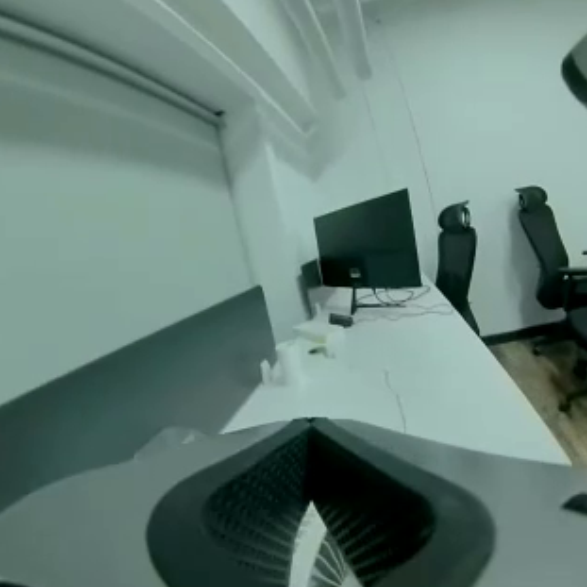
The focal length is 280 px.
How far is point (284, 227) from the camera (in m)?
1.206
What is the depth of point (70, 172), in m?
0.535
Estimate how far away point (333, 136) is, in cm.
204.2
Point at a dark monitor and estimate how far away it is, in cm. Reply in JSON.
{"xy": [365, 240], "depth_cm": 114.6}
